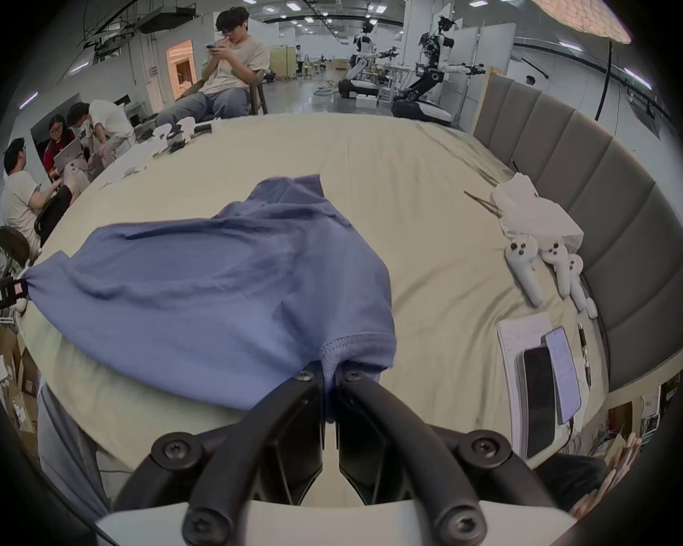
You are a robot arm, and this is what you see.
<question>What's the extra depth of the spot at <174, 185> beyond the spot at <401, 268>?</question>
<answer>Measured from the camera, the spot at <174, 185> sits behind the spot at <401, 268> by 10.1 cm.</answer>
<question>Has the spot at <345, 120> got more than 120 cm of space between it and the camera?</question>
<answer>No</answer>
<question>What's the distance from my viewpoint to the spot at <375, 227>?</question>
<answer>The camera sees the spot at <375, 227> at a depth of 33.5 cm.</answer>
<question>Given the spot at <436, 245> and the spot at <442, 327>, return the one farther from the camera.</question>
<answer>In this photo, of the spot at <436, 245> and the spot at <442, 327>, the more distant one is the spot at <436, 245>.</answer>
